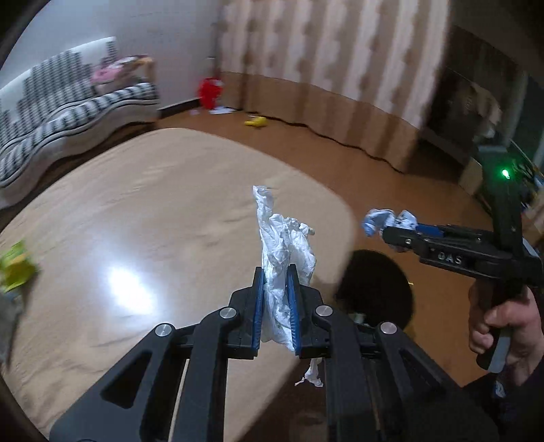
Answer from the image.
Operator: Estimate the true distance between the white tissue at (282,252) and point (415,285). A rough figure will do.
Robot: 893mm.
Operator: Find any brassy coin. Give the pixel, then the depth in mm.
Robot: Can't see any brassy coin.
